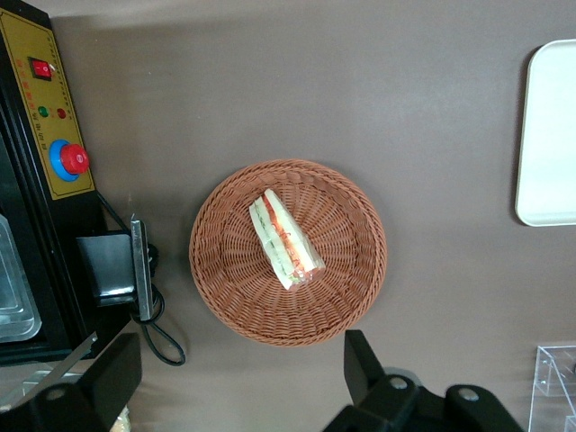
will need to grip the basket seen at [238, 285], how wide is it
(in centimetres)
28.9 centimetres

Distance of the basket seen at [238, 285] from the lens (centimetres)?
That's 57.2 centimetres.

